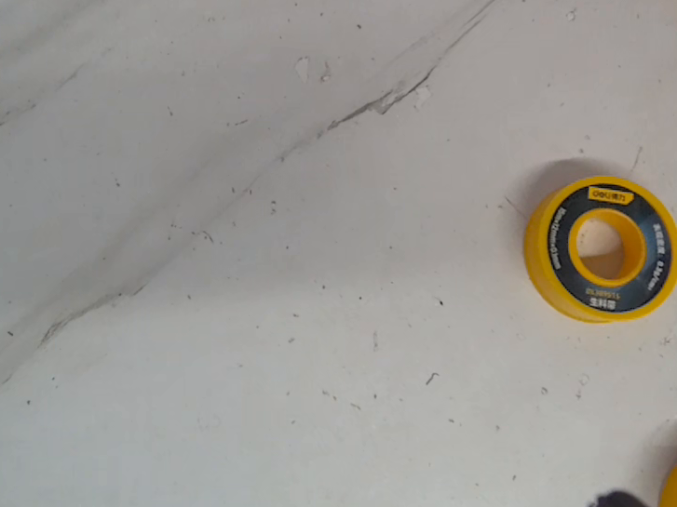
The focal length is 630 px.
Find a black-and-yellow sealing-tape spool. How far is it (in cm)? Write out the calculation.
Location: (595, 299)
Endpoints: (602, 177), (602, 321)
Size in the image = 321 − 177 = 144 px
True size ≈ 5.3 cm
Distance from the camera = focal length × true size ÷ size in the image = 630 × 5.3 ÷ 144 = 23.2 cm
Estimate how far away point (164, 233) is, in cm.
28.2
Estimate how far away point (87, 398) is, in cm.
27.1
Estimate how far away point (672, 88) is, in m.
0.277
